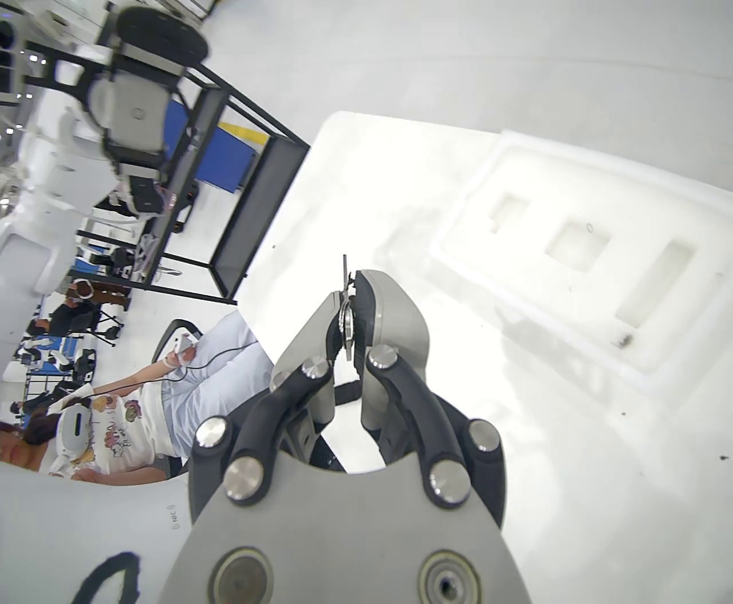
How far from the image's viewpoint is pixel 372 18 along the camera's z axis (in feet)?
5.429

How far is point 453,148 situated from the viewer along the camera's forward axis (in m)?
0.459

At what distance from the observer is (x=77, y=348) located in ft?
14.233

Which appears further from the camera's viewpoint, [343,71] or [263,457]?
[343,71]

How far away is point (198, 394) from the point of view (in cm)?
86.9

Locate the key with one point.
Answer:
(346, 275)

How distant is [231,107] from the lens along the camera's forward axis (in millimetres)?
1094

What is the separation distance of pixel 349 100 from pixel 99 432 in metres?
1.965

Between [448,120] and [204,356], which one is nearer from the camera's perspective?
[204,356]

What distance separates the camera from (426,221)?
1.537 feet

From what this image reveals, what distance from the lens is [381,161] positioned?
555mm

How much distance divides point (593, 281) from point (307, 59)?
103.29 inches

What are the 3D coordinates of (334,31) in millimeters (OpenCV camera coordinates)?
(-179, -1916, 1891)

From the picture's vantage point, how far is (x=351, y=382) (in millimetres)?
487

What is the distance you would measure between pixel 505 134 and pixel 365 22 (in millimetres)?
2052

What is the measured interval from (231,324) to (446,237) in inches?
31.65

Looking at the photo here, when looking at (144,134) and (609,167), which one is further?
(609,167)

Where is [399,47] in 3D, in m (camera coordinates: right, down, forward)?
(0.227, -1.389, 1.466)
